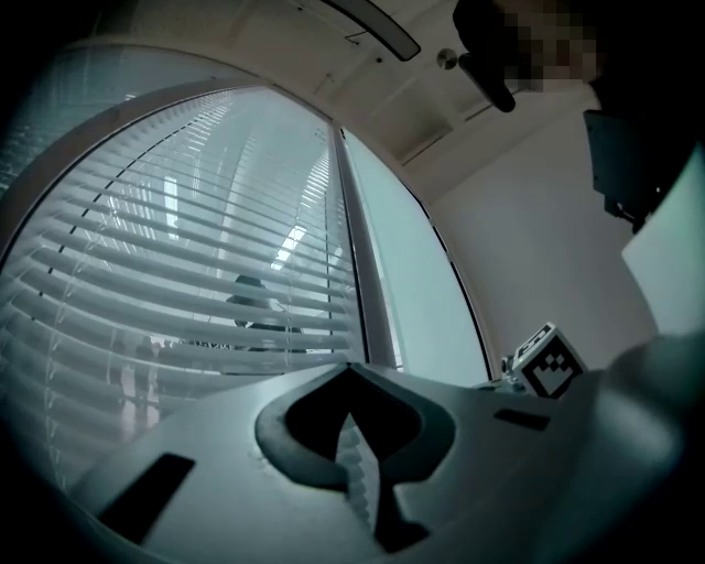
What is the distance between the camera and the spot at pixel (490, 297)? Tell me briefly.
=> Looking through the camera, the spot at pixel (490, 297) is about 97.0 centimetres away.
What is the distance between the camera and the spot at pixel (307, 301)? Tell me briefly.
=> Looking through the camera, the spot at pixel (307, 301) is about 18.6 centimetres away.
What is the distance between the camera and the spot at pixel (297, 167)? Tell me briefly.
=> Looking through the camera, the spot at pixel (297, 167) is about 29.1 centimetres away.
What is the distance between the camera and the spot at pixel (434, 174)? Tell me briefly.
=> Looking through the camera, the spot at pixel (434, 174) is about 168.5 centimetres away.
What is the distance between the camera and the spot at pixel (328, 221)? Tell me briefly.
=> Looking through the camera, the spot at pixel (328, 221) is about 26.9 centimetres away.
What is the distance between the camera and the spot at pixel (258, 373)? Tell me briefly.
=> Looking through the camera, the spot at pixel (258, 373) is about 12.9 centimetres away.
